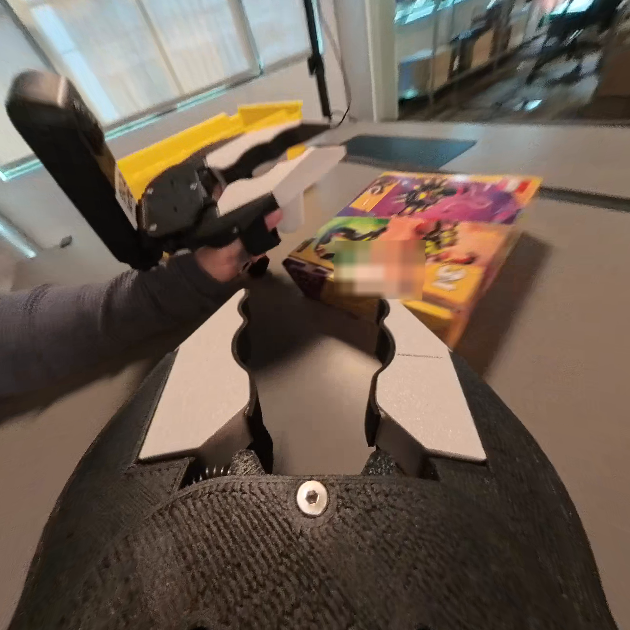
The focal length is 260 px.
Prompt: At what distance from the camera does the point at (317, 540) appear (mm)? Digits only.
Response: 45

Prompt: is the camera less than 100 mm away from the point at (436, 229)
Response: Nope

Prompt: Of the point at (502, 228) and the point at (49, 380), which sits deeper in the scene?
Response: point at (49, 380)

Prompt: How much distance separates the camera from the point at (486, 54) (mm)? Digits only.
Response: 3080

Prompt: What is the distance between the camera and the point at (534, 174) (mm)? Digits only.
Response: 292

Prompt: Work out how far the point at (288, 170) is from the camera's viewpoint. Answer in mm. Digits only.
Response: 184

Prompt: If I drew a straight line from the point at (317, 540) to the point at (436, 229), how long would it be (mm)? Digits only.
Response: 199

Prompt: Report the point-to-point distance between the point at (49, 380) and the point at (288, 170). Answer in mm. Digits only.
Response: 302

